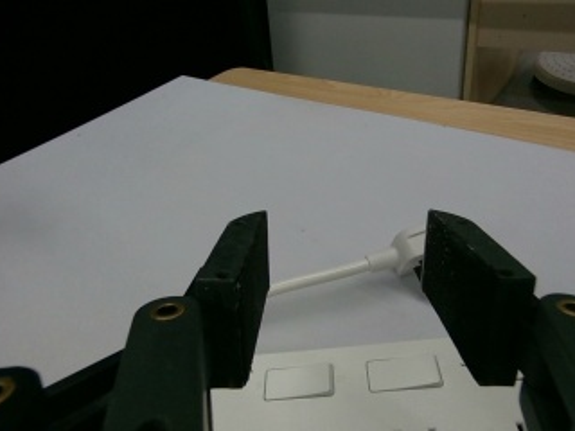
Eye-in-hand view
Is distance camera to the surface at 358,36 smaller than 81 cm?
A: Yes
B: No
B: No

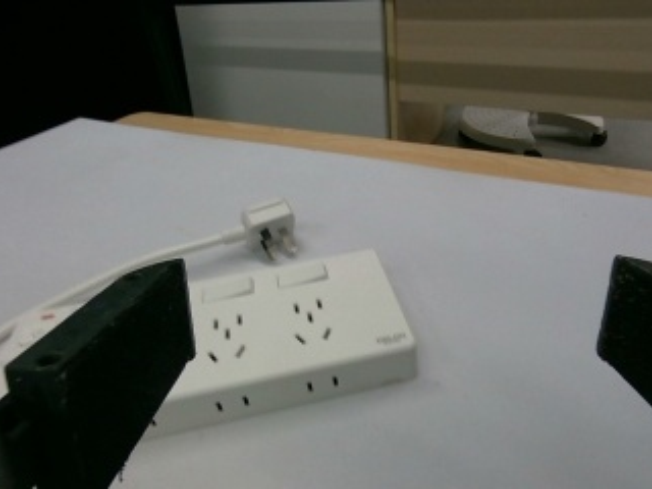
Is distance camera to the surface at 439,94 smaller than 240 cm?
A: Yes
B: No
A: Yes

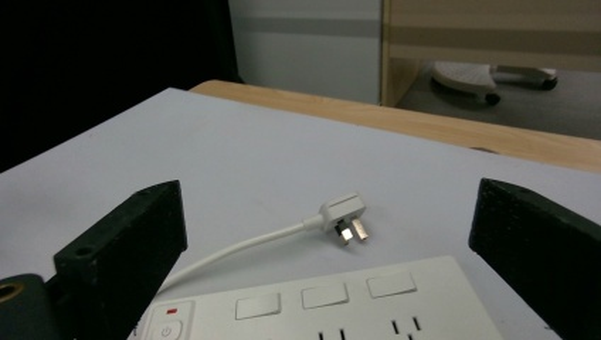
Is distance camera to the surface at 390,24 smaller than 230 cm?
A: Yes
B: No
A: Yes

